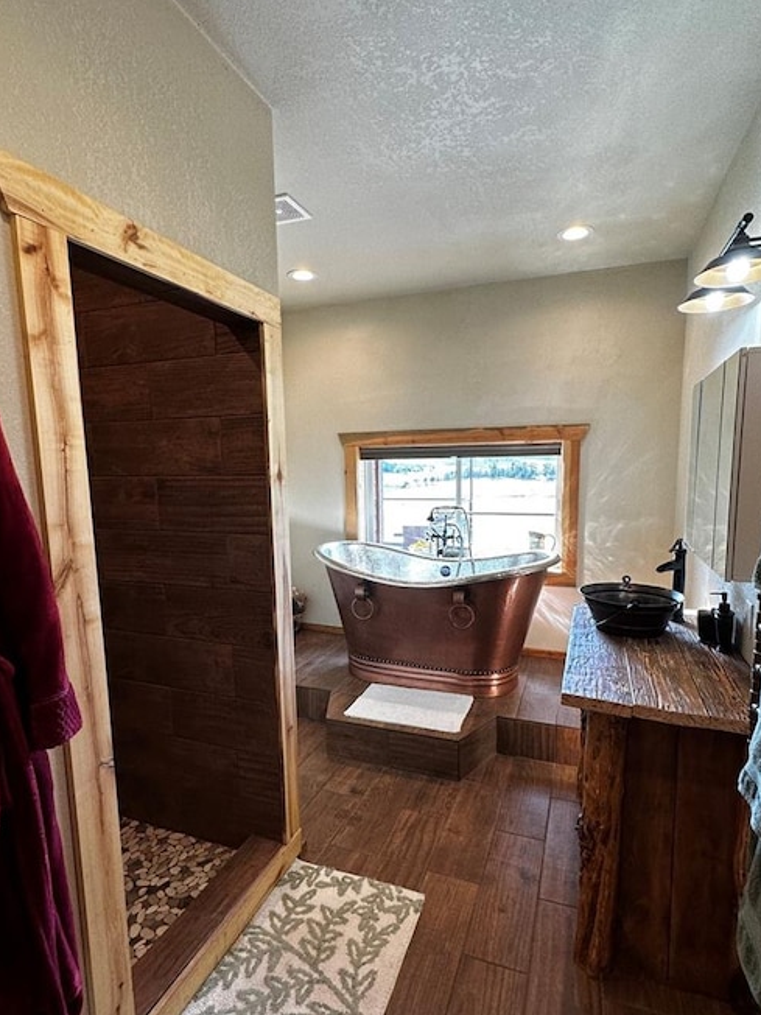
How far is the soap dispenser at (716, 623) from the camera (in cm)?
179.4
